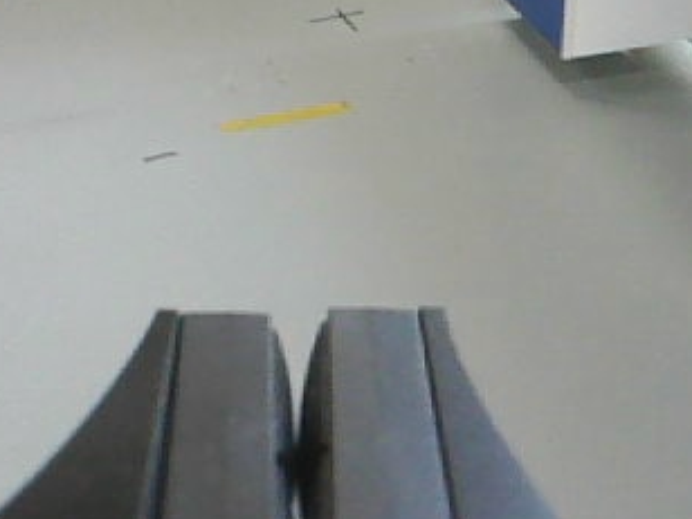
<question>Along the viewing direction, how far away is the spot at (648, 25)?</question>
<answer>222 centimetres.</answer>
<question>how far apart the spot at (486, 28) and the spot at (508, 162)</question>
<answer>59 centimetres.</answer>
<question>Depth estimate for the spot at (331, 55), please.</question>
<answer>243 centimetres.</answer>
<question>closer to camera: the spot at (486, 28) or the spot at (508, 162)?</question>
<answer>The spot at (508, 162).</answer>
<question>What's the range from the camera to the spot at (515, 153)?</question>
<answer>209 centimetres.</answer>
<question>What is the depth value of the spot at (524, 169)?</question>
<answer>204 centimetres.</answer>
